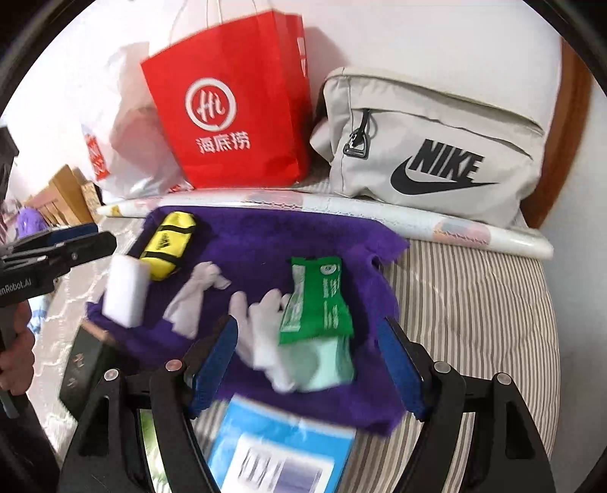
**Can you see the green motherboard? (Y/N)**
N

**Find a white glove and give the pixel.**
(262, 322)

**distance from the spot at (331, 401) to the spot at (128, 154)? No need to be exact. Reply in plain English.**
Straight-line distance, the spot at (331, 401) to the spot at (128, 154): 462 mm.

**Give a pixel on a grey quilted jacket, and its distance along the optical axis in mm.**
There isn't a grey quilted jacket in this view.

